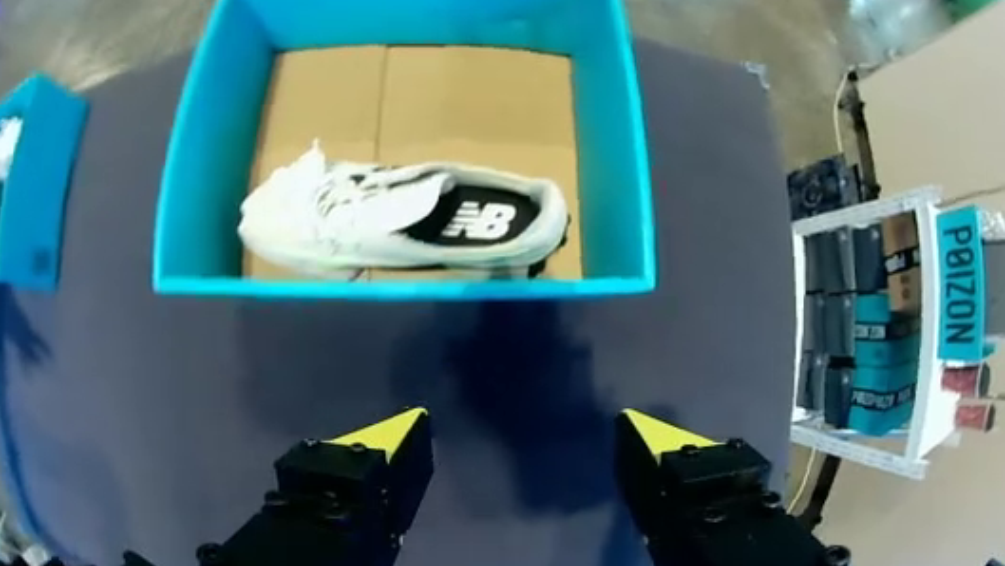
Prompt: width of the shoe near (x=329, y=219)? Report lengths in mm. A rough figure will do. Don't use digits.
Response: seventy-four millimetres

